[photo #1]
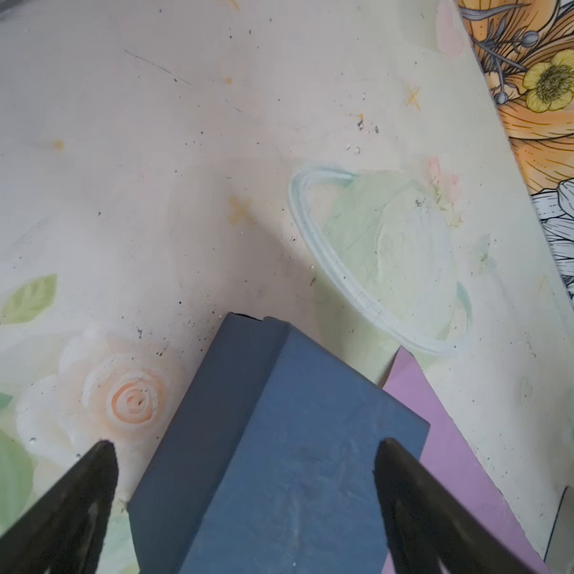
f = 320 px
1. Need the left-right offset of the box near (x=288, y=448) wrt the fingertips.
2.0cm right
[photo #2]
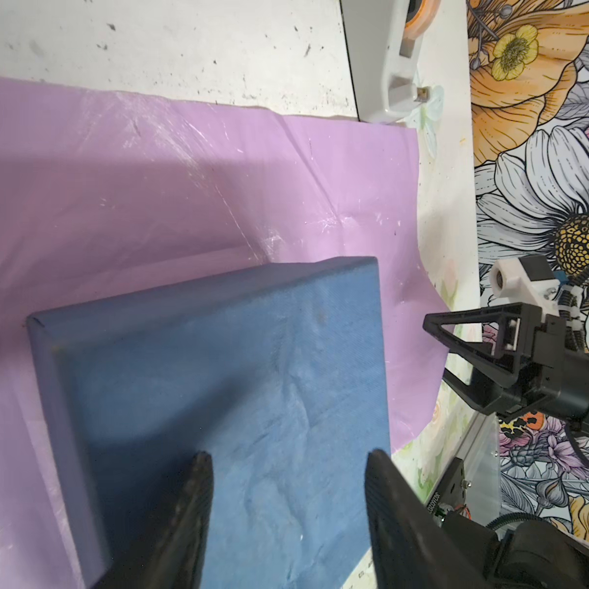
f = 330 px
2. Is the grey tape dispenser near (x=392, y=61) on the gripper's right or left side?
Right
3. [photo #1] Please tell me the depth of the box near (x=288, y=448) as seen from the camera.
Around 15.5cm
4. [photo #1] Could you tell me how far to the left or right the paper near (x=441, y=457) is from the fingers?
20.8cm right
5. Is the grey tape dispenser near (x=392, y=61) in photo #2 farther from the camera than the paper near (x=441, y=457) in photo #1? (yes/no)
No
